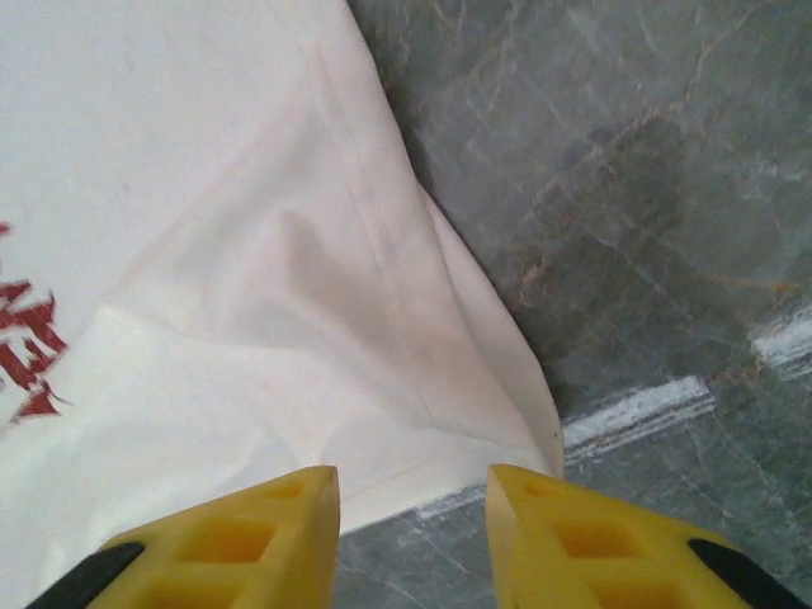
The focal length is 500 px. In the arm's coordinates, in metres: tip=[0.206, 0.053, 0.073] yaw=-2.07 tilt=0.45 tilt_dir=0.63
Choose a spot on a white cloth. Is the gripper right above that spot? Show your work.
White cloth: pixel (274, 311)
Going straight down, the gripper lands at: (486, 380)
Gap right in the picture ≈ -0.073 m
Gap up in the picture ≈ 0.011 m
Picture right, in the arm's axes = (cos(yaw), sin(yaw)) = (cos(-2.07), sin(-2.07)) = (-0.479, -0.878)
Picture up, in the arm's axes = (-sin(yaw), cos(yaw)) = (0.878, -0.479)
Move = gap right × picture right + gap up × picture up = -0.073 × (-0.479, -0.878) + 0.011 × (0.878, -0.479) = (0.045, 0.059) m
Goal = tip + move = (0.206, 0.053) + (0.045, 0.059) = (0.251, 0.112) m
Distance to move = √(0.045² + 0.059²) = 0.074 m
Lined up (within 0.02 m)? 0.074 ≥ 0.02, so no
